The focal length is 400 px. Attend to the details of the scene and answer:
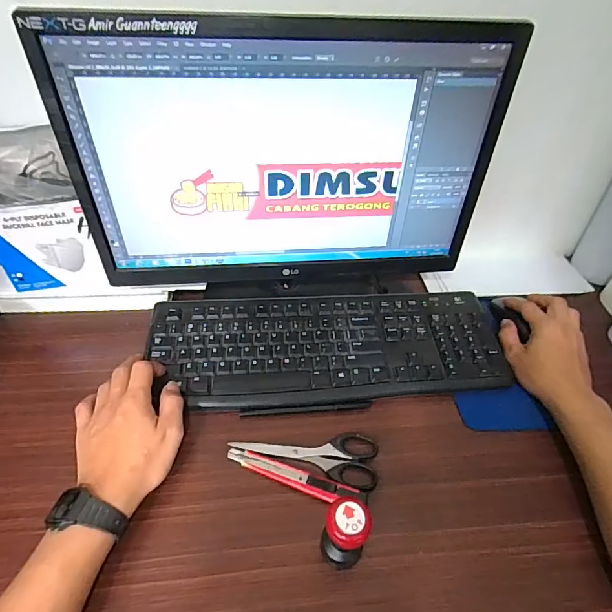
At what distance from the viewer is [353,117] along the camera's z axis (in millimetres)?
601

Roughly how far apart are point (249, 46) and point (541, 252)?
23.02 inches

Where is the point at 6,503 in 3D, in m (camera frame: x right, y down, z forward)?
(-0.283, 0.187, 0.376)

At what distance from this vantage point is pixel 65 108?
1.162 ft

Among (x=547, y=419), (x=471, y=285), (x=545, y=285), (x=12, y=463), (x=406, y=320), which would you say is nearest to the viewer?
(x=12, y=463)

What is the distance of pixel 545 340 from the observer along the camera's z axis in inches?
18.46

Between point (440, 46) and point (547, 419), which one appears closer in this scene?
point (440, 46)

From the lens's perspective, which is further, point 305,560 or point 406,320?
point 406,320

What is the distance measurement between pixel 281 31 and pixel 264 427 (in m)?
0.382

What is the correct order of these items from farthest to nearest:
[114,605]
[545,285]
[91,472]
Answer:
[545,285], [91,472], [114,605]

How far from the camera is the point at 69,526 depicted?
0.316 m

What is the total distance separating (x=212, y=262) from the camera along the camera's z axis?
1.576 feet

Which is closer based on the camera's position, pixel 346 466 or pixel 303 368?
pixel 346 466

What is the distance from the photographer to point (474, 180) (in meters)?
0.448

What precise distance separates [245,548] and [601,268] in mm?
644

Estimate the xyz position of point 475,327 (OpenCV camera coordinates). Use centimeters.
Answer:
(22.2, 2.9, 52.2)

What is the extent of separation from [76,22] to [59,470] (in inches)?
15.86

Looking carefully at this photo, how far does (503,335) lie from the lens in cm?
51.7

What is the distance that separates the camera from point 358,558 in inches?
13.76

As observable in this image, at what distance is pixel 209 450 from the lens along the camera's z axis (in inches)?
16.46

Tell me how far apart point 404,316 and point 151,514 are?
0.363 meters

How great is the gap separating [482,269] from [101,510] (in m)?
0.712

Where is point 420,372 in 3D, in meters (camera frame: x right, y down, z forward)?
(0.138, 0.080, 0.479)
